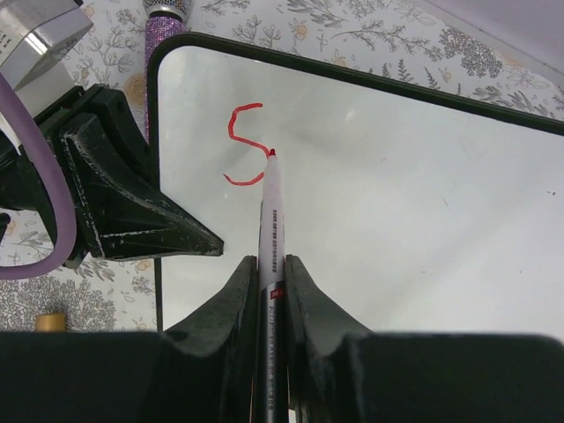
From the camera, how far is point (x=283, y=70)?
181 mm
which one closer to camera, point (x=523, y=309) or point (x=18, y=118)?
point (x=18, y=118)
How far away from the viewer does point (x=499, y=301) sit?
267 mm
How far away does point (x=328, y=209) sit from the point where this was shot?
233 mm
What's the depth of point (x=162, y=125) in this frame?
209 mm
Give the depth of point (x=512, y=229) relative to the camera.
226 mm
